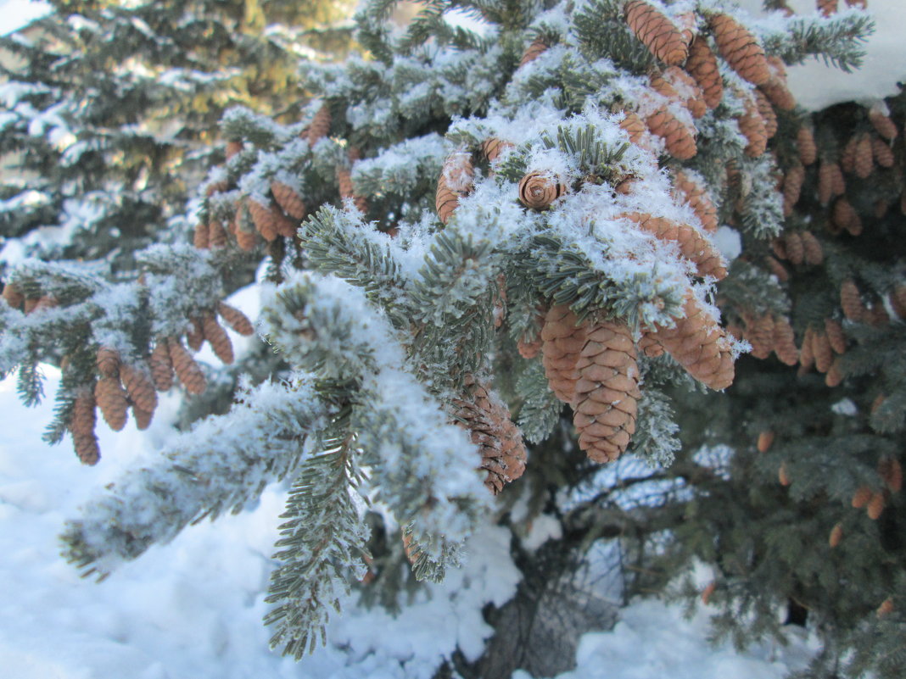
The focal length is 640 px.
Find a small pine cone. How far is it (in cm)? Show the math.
Position in the image: (607, 391)
Opposite edges: (601, 462), (611, 320)
Size in the image = √((611 − 601)² + (462 − 320)²) = 142 px
Actual size ≈ 6.5 cm
Depth = focal length × actual size / size in the image = 640 × 6.5 / 142 = 29.3 cm
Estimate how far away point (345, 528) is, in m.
0.287
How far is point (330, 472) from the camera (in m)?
0.293
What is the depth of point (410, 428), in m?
0.243
